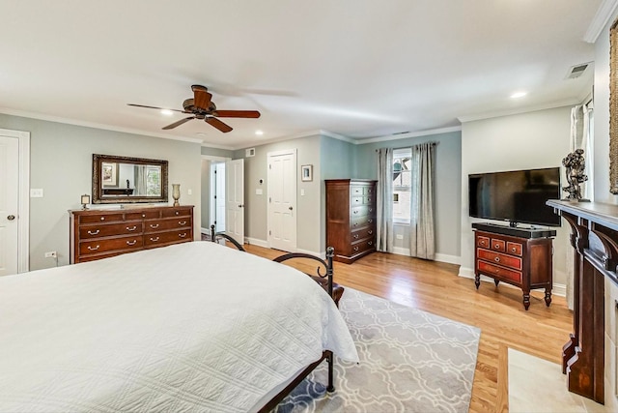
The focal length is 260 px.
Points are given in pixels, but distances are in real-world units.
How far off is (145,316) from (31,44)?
239 cm

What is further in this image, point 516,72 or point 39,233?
point 39,233

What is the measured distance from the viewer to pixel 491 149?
12.0 feet

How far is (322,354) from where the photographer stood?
5.40ft

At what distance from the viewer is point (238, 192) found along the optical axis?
20.6 ft

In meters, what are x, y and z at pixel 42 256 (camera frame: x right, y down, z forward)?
(-3.97, 0.75, 3.89)

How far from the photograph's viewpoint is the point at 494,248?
3230 mm

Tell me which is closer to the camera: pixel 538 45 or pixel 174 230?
pixel 538 45

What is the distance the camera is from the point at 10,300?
1.31 m

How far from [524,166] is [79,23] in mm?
4757

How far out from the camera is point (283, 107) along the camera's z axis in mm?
3488

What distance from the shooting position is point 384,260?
4.88 metres

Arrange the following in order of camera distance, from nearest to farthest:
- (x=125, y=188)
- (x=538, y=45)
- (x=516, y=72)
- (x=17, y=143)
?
(x=538, y=45)
(x=516, y=72)
(x=17, y=143)
(x=125, y=188)

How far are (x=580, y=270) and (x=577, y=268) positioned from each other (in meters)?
0.06

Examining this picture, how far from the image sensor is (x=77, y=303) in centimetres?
128

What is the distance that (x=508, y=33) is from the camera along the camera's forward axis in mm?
1869

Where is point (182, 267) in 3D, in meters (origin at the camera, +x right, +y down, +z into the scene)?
(-0.90, 0.43, 1.85)

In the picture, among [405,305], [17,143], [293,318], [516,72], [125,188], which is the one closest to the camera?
[293,318]

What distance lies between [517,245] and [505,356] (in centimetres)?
141

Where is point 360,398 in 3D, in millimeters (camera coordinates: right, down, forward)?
(334, 1237, 1688)

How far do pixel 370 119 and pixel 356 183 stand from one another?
3.88 feet

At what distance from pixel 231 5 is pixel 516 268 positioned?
3.74 m

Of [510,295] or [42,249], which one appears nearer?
[510,295]
